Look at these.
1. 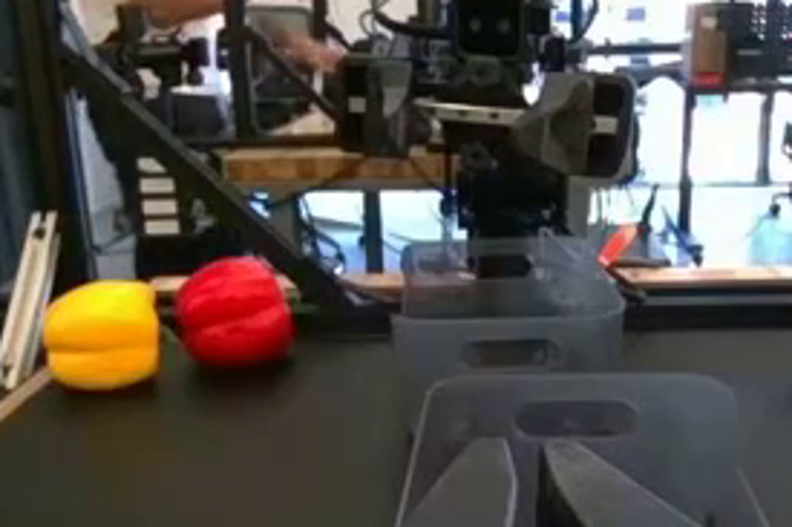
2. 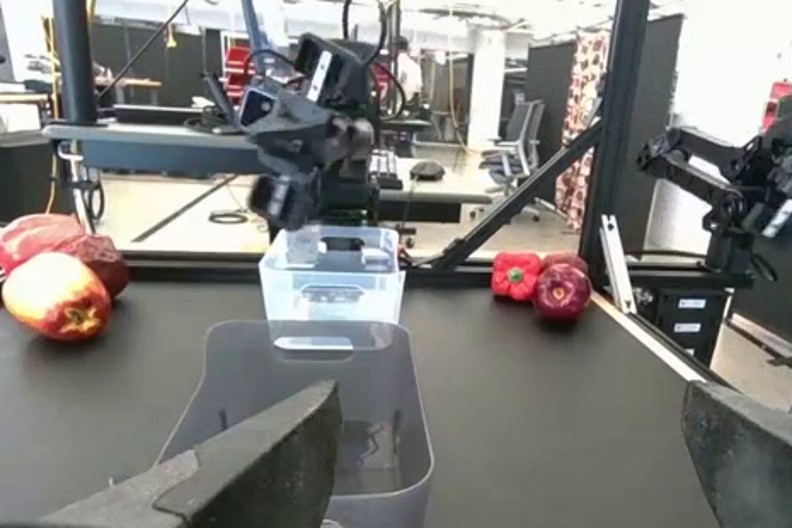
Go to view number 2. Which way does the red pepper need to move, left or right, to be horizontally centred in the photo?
left
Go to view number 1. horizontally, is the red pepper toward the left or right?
left
